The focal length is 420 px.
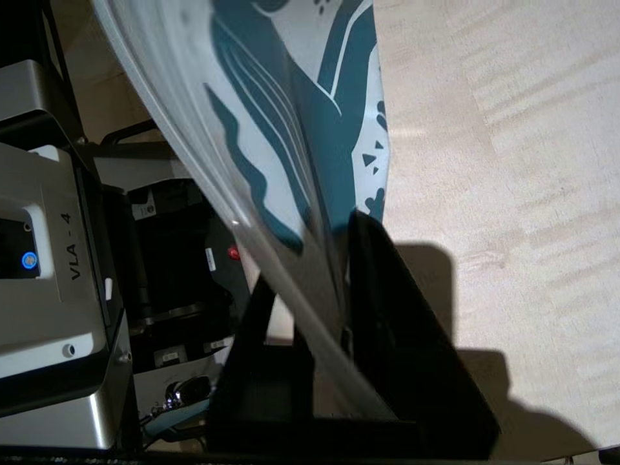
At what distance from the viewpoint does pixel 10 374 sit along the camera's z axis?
36.3 cm

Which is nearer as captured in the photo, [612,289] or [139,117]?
[612,289]

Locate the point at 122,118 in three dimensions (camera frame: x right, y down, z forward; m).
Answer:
(-0.509, -0.311, 1.112)

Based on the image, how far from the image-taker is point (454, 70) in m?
0.19

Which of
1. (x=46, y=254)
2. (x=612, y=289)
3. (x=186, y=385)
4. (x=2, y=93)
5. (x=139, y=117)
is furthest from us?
(x=139, y=117)

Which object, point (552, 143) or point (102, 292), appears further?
point (102, 292)

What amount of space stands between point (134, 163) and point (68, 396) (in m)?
0.54

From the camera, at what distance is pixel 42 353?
14.19 inches

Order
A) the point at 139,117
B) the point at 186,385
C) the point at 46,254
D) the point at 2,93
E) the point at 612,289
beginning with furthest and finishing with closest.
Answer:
the point at 139,117
the point at 186,385
the point at 2,93
the point at 46,254
the point at 612,289

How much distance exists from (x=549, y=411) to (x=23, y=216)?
1.293 ft

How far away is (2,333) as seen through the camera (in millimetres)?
268

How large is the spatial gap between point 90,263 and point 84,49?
1035 millimetres

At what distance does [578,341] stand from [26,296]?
343 millimetres

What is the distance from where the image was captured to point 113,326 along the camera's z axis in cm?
39.8

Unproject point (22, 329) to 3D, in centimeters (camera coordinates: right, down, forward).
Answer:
(-20.3, 6.8, 28.5)

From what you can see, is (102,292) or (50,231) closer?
(50,231)

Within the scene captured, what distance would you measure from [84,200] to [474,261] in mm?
365

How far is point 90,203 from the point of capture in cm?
40.8

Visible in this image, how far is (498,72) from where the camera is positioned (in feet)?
0.62

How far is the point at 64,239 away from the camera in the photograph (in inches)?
14.05

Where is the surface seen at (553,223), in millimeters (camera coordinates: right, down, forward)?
(105, -4, 182)

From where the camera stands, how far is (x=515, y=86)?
189 millimetres
